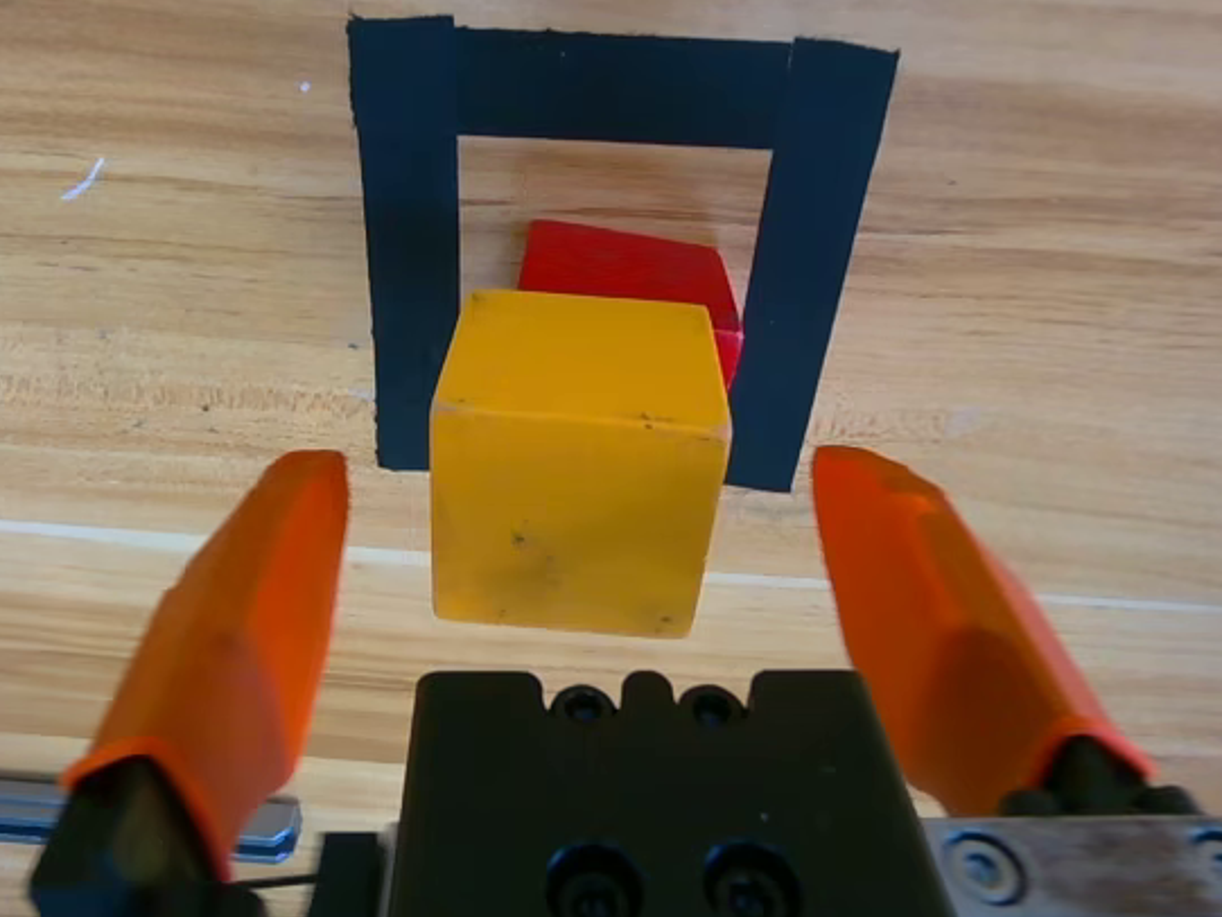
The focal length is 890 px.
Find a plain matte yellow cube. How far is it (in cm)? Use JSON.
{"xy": [579, 412], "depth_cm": 11.8}
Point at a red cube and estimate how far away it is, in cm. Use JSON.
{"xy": [574, 258], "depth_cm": 17.5}
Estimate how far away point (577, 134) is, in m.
0.174
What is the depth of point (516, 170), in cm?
17.8
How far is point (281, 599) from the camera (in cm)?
11.3
